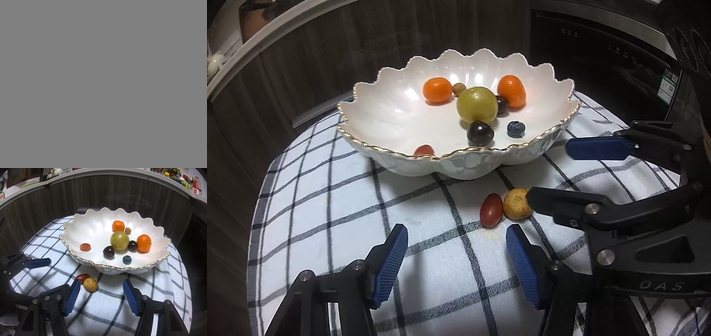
Query: Which is the more distant of the bowl at <89, 228> and the surface at <109, 269>?
Result: bowl at <89, 228>
Query: How much deeper does the surface at <121, 246> sit in the image than the surface at <90, 296>? Measure in meters.
Result: 0.054
Query: Estimate the distance that separates the surface at <119, 214> and the bowl at <89, 228>. Measure in meters.
Result: 0.129
Query: Looking at this photo, what's the depth of the checked cloth at <109, 311>? Measure in meters.
Result: 0.123
Query: I'd like to know how much farther the surface at <48, 219> is than the surface at <93, 309> from where the camera is. Measure in meters.
Result: 0.687
Query: What is the direct line distance between the surface at <90, 296> and the checked cloth at <109, 311>? Measure in meters.
Result: 0.046
Query: i need the depth for the surface at <114, 284>
Measure in meters.
Result: 0.164
Query: Checking: how far is the surface at <93, 309> from the surface at <109, 269>? Measure in meters.
Result: 0.081
